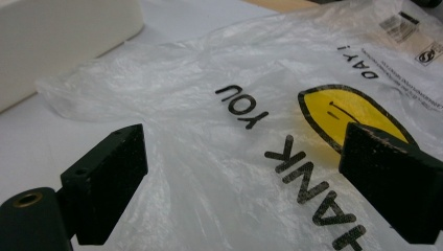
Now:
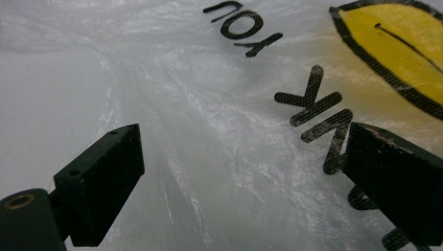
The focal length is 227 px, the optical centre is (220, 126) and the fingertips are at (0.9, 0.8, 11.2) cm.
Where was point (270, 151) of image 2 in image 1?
[263, 189]
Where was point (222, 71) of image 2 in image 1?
[230, 137]
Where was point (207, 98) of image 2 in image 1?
[221, 155]
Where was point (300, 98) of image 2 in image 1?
[280, 155]
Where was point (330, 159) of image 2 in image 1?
[301, 194]
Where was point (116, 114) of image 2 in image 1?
[160, 165]
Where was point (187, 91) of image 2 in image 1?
[207, 150]
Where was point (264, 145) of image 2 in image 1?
[259, 185]
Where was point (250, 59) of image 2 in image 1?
[248, 130]
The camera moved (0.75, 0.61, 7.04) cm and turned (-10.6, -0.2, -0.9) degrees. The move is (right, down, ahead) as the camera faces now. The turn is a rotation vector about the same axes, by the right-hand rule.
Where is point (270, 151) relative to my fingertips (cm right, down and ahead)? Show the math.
Match in image 1: (263, 189)
Lens distortion: small
Corrected for the turn = (263, 189) rotated by (10.6, 0.2, 0.9) degrees = (262, 146)
Disparity in x = 262 − 270 = -8 px, too small to triangulate
Estimated depth ≈ 12.2 cm
Right of the camera = (x − centre x) × depth / focal length = (270 − 220) × 12.2 / 227 = 2.7 cm
Down from the camera = (y − centre y) × depth / focal length = (151 − 126) × 12.2 / 227 = 1.3 cm
From the fingertips = (right, down, depth) − fingertips = (2.7, 1.3, 12.2) − (0.9, 0.8, 11.2) = (1.8, 0.5, 1.0) cm
Between the fingers? maybe
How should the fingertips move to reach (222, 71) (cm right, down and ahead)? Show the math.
Match in image 1: (230, 137)
Lens distortion: small
Corrected for the turn = (230, 137) rotated by (10.6, 0.2, 0.9) degrees = (231, 95)
Disparity in y = 95 − 71 = 24 px
Pixels from centre = 95 − 126 = -31 px
Depth = (focal length × move down − pixels from centre × move ahead) / disparity = (227 × 0.61 − (-31) × 7.04) / 24 = (138.47 − (-218.24)) / 24 = 356.71 / 24 = 14.9 cm
Right of the camera = (x − centre x) × depth / focal length = (222 − 220) × 14.9 / 227 = 0.1 cm
Down from the camera = (y − centre y) × depth / focal length = (71 − 126) × 14.9 / 227 = -3.6 cm
From the fingertips = (right, down, depth) − fingertips = (0.1, -3.6, 14.9) − (0.9, 0.8, 11.2) = (-0.8, -4.4, 3.7) cm
Between the fingers? no
